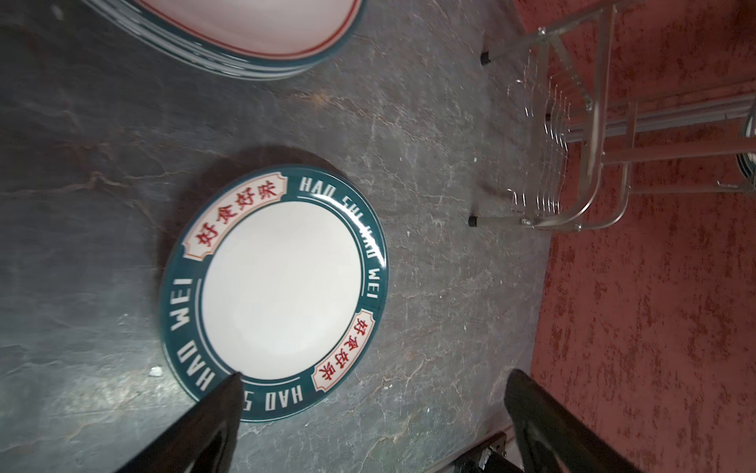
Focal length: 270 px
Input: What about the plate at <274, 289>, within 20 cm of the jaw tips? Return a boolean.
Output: True
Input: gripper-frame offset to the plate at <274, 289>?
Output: Left 7.6 cm, down 3.7 cm and forward 9.8 cm
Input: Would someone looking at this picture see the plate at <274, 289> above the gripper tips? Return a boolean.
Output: True
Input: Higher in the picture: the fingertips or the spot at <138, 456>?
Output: The fingertips
